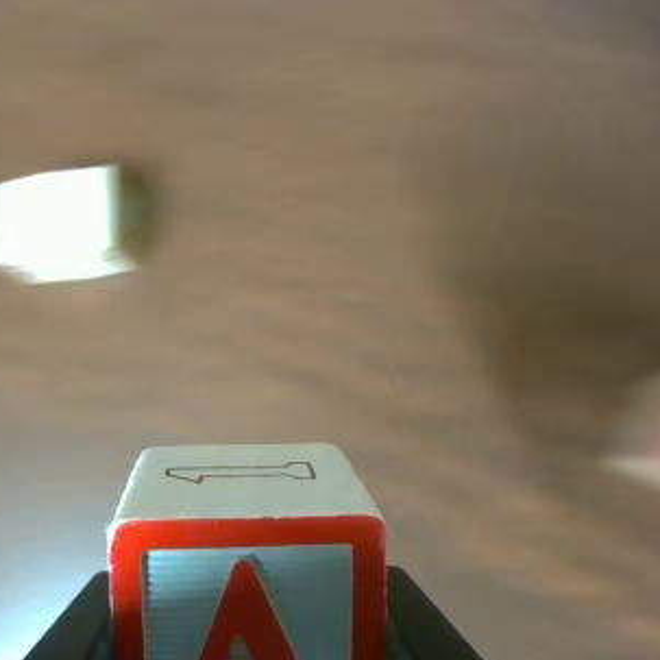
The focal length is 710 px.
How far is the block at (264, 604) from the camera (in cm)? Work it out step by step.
Actual size ≈ 2.9 cm
Edge pixels: (112, 604), (384, 604)
Size in pixels = 384 − 112 = 272 px
Depth = focal length × actual size ÷ size in pixels = 710 × 2.9 ÷ 272 = 7.6 cm
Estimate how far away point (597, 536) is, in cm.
22.1
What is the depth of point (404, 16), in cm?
26.1
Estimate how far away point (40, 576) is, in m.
0.250
